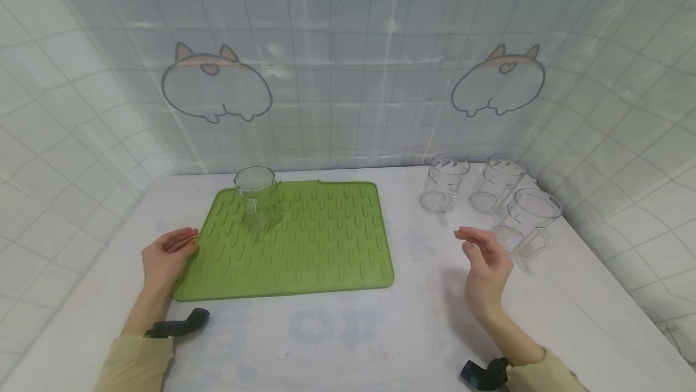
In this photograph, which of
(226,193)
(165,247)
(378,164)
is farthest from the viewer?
(378,164)

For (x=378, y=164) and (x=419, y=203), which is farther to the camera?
(x=378, y=164)

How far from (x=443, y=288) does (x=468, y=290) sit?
10.6 cm

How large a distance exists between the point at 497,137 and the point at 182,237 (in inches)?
31.27

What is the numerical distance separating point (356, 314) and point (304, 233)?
211mm

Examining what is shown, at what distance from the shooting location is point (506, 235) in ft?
1.691

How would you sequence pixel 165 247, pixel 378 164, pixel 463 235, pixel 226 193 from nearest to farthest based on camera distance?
pixel 463 235 → pixel 165 247 → pixel 226 193 → pixel 378 164

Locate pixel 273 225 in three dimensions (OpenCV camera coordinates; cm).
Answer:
(-18.7, 7.2, 55.9)

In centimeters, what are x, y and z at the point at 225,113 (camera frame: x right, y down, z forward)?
(-29.4, -20.4, 56.0)

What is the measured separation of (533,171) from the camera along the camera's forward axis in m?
0.695

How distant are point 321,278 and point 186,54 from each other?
0.520m

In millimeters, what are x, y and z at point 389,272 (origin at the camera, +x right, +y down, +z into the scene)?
(61, 159, 479)

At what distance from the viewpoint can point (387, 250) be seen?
51.6 centimetres

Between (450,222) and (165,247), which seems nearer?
(165,247)

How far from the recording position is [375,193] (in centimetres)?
63.2

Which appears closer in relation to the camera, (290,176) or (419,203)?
(419,203)

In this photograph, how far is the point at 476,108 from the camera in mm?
623

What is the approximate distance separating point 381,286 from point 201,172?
58.5 cm

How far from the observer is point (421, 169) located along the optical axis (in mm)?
715

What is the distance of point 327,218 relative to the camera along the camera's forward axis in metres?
0.575

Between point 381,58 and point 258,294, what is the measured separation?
0.548m

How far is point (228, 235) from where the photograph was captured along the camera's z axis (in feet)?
1.768

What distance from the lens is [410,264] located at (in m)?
0.491
